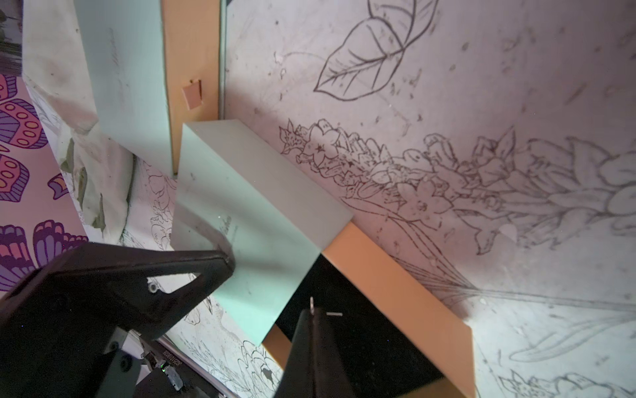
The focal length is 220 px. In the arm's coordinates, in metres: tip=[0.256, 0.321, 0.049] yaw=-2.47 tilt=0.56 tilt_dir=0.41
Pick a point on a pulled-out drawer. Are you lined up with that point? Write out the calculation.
Pulled-out drawer: at (396, 293)
Going straight down, the gripper lands at: (350, 268)
Gap right in the picture ≈ 0.028 m
Gap up in the picture ≈ 0.012 m, after correcting for the viewing angle (in raw pixels, the point is below the landing spot)
Picture right, in the arm's axes = (cos(yaw), sin(yaw)) = (cos(-2.47), sin(-2.47)) = (-0.783, -0.622)
Picture up, in the arm's axes = (-sin(yaw), cos(yaw)) = (0.622, -0.783)
Move = gap right × picture right + gap up × picture up = 0.028 × (-0.783, -0.622) + 0.012 × (0.622, -0.783) = (-0.014, -0.027) m
Target = tip + move = (0.256, 0.321) + (-0.014, -0.027) = (0.242, 0.294) m
Distance to move = √((-0.014)² + (-0.027)²) = 0.030 m
Lined up (within 0.02 m)? 0.030 ≥ 0.02, so no
